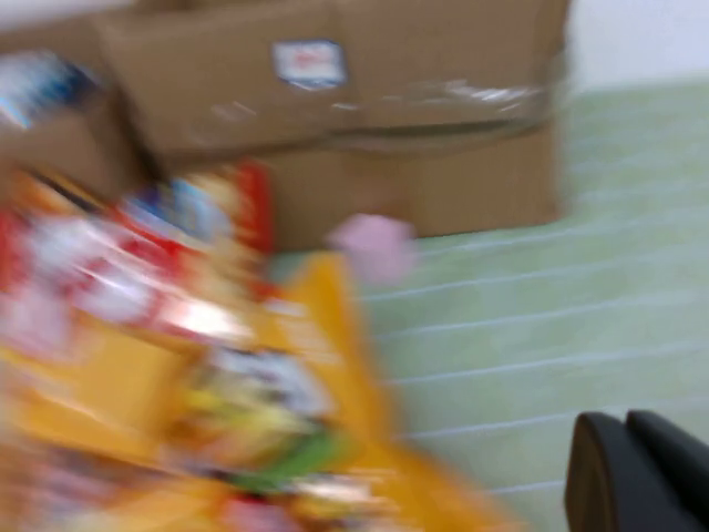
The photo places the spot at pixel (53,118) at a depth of 43.7 centimetres.
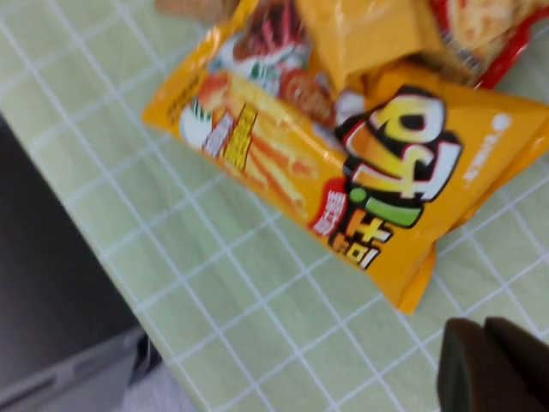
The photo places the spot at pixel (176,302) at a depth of 39.1 centimetres.
